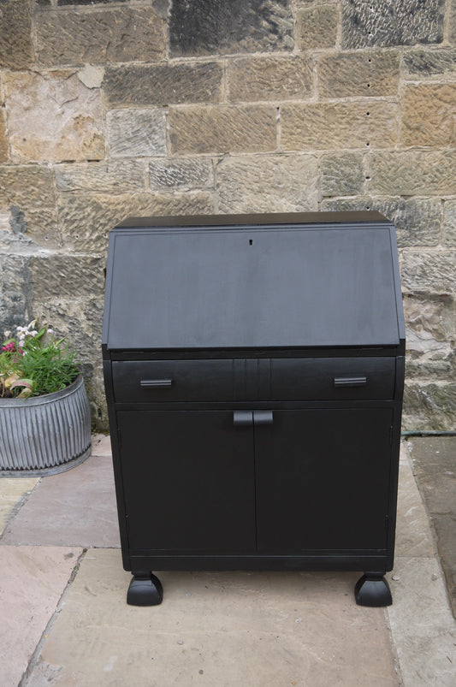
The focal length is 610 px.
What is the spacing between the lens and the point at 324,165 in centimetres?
354

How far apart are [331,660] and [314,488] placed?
64cm

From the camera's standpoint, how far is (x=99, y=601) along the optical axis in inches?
105

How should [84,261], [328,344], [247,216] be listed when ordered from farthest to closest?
[84,261]
[247,216]
[328,344]

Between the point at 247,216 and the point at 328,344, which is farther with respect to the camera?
the point at 247,216

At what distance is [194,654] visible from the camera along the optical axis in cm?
238

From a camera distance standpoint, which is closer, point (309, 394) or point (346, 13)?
point (309, 394)

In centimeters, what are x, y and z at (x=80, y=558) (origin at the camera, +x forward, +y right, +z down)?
(292, -70, 103)

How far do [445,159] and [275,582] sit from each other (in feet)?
8.09

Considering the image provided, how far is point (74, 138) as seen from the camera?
11.8 ft

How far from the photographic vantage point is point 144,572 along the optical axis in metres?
2.61

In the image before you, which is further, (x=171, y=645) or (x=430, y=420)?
(x=430, y=420)

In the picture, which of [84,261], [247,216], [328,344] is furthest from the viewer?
[84,261]

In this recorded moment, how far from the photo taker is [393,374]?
2303mm

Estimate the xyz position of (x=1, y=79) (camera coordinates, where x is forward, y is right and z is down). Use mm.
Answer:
(3521, -1305, -1522)

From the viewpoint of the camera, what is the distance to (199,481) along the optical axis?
97.8 inches

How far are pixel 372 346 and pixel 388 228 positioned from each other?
0.48 m

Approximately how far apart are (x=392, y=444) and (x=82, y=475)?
1.98 metres

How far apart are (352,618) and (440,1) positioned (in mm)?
3100

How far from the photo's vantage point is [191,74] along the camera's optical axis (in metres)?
3.42

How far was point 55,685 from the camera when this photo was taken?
7.34 feet

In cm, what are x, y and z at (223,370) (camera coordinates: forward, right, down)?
(233, -2, 10)

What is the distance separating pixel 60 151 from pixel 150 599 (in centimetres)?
253
